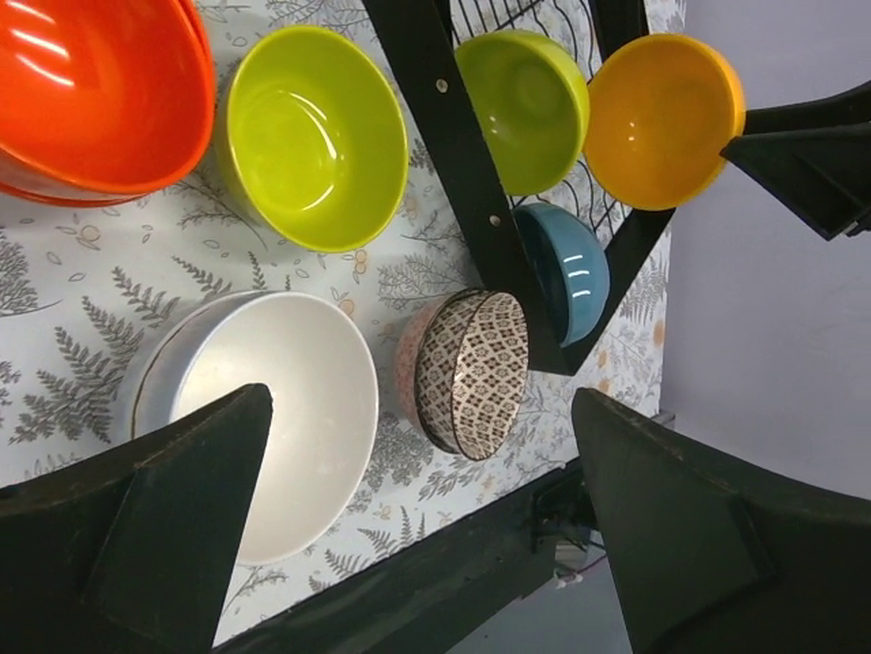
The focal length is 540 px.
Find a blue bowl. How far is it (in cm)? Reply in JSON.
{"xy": [564, 251], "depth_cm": 36.7}
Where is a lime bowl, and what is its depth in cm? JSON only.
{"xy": [309, 128], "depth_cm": 31.4}
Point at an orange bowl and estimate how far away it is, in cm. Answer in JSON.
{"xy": [667, 96], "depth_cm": 34.3}
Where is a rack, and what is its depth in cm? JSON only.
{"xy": [418, 30], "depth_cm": 30.5}
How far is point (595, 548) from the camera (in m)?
0.656
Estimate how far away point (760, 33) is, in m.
0.692
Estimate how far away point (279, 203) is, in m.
0.304
